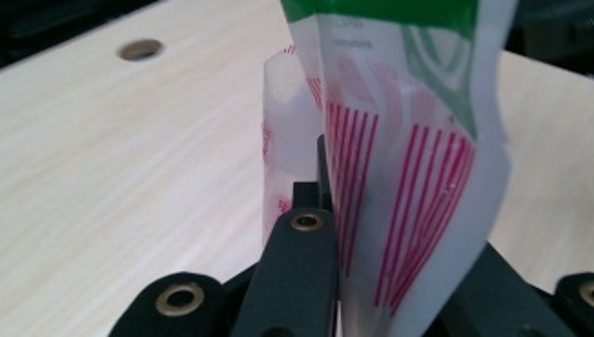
From where this photo was taken, how far away is point (172, 204)?
(1) 2.48 meters (2) 0.61 meters (3) 0.30 meters (4) 1.23 meters
3
what's the real distance point (239, 106) to point (139, 4)
(1) 0.89 meters (2) 0.25 meters (3) 0.47 meters
1
What is the distance between point (122, 246) and point (547, 212), measured point to point?
(1) 0.31 meters (2) 1.24 meters (3) 0.49 meters (4) 0.78 meters
1
In the actual world, point (206, 31) is how far from point (172, 204)?
(1) 0.16 meters (2) 0.27 meters
2
Please tell me the depth of point (547, 212) as seen from the camera.
(1) 0.28 meters (2) 0.13 meters (3) 0.60 meters
1
